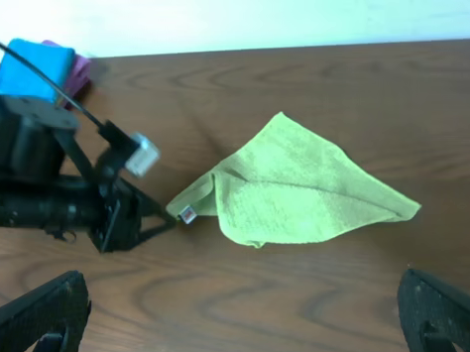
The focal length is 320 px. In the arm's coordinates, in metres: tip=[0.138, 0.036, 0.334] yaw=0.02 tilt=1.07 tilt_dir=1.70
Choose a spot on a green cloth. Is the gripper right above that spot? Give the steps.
Green cloth: at (288, 193)
Spot straight below the gripper: below the image
Offset right in the image ≈ 0.014 m
Offset up in the image ≈ 0.238 m
Image right, in the arm's axes = (cos(yaw), sin(yaw)) = (cos(0.02), sin(0.02)) = (1.000, 0.020)
Image up, in the arm's axes = (-sin(yaw), cos(yaw)) = (-0.020, 1.000)
Move = offset right × image right + offset up × image up = 0.014 × (1.000, 0.020) + 0.238 × (-0.020, 1.000) = (0.009, 0.238) m
New position = tip + move = (0.138, 0.036) + (0.009, 0.238) = (0.147, 0.274) m
Distance to move = √(0.009² + 0.238²) = 0.238 m
Lined up (within 0.02 m)? 0.238 ≥ 0.02, so no
